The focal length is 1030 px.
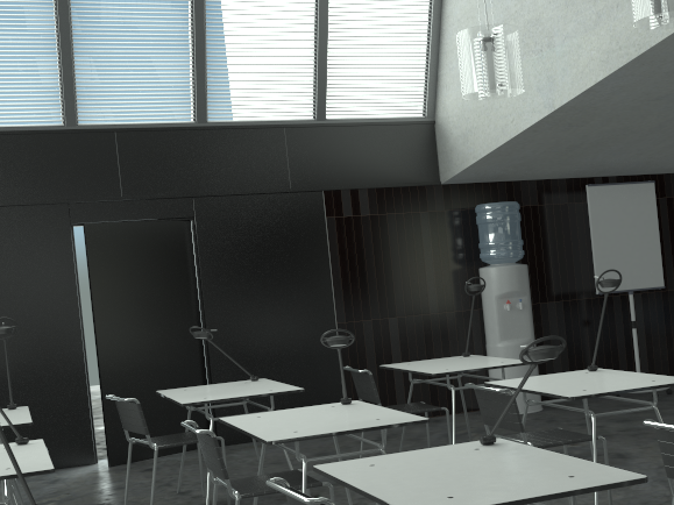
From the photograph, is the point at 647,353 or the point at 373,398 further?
the point at 647,353

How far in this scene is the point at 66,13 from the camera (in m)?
7.67

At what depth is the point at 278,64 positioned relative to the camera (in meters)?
8.31

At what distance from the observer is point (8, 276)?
771cm

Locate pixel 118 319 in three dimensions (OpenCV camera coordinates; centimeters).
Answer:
(-163, 50, 777)

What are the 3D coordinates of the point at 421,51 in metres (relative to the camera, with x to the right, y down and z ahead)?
(0.72, -1.69, 8.72)

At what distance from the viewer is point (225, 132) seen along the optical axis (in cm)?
829

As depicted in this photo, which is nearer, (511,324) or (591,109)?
(591,109)

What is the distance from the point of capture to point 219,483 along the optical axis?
4.57 metres

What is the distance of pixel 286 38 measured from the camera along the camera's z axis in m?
8.31

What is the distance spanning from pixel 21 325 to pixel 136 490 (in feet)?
5.82

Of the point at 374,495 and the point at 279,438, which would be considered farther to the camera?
the point at 279,438

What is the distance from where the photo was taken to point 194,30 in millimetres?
8010

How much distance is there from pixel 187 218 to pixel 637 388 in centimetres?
445

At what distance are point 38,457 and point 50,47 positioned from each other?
172 inches

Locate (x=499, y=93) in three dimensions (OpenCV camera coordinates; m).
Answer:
(0.95, -0.92, 5.99)

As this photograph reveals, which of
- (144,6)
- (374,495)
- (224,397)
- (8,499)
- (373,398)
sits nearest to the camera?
(374,495)

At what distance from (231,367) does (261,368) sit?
0.81 feet

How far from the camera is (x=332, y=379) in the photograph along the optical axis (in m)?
8.47

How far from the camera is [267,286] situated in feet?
27.3

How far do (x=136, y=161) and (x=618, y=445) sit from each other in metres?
4.15

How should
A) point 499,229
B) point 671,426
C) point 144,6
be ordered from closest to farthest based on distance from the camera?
point 671,426, point 144,6, point 499,229

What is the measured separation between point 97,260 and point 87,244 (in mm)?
131
